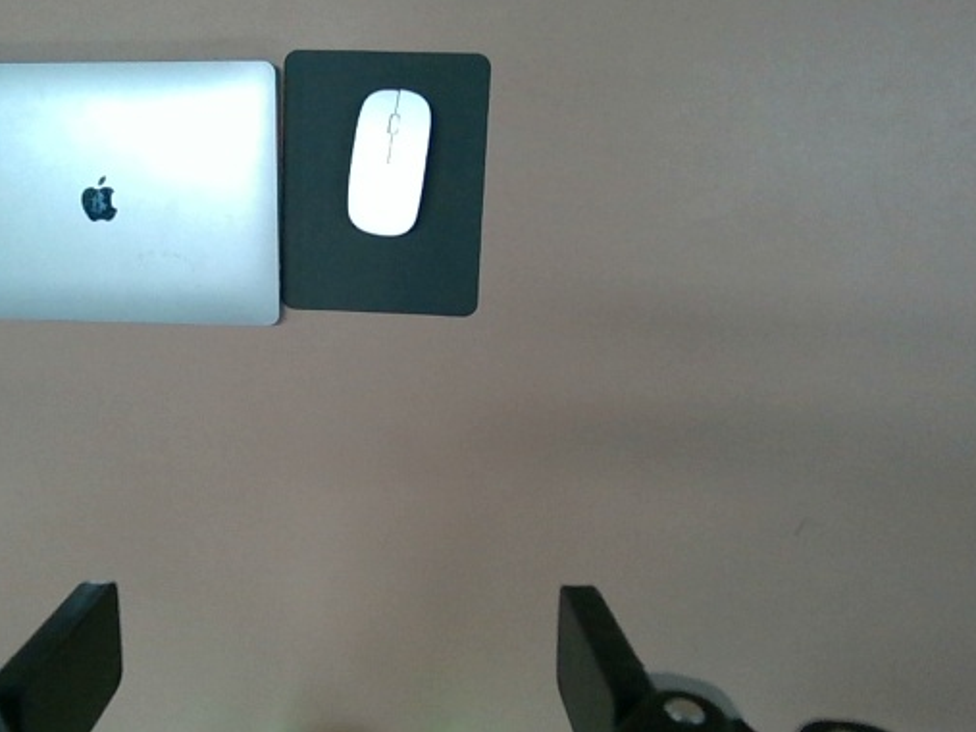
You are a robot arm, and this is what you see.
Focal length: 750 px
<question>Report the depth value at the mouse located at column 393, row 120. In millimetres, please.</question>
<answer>583 mm.</answer>
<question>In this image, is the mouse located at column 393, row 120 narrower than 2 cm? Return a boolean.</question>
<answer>False</answer>
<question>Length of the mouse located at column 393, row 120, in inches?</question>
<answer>4.5 in.</answer>
